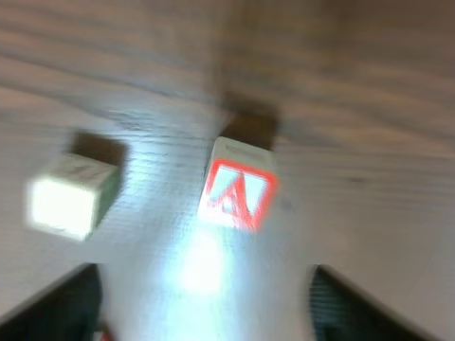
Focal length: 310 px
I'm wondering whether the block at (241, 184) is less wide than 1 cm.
no
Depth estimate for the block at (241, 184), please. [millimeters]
133 mm
